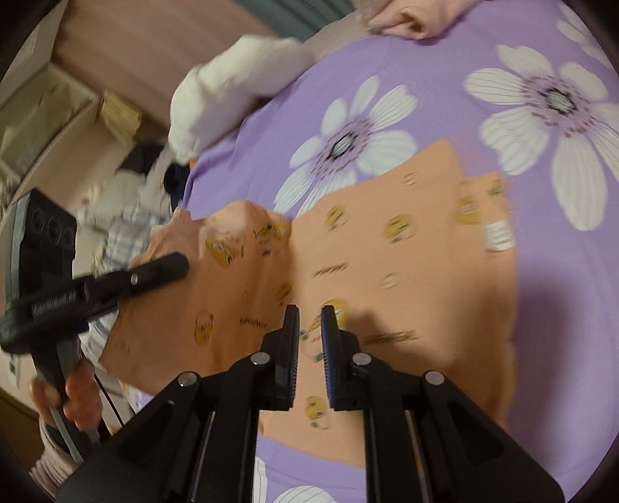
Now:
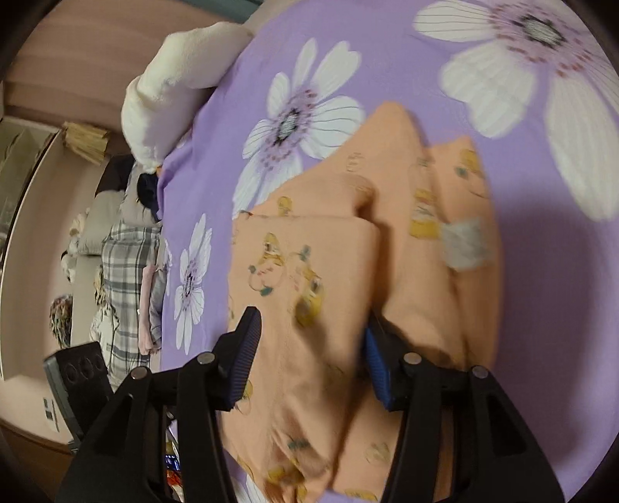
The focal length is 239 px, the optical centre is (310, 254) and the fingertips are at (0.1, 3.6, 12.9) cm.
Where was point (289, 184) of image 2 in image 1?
[342, 192]
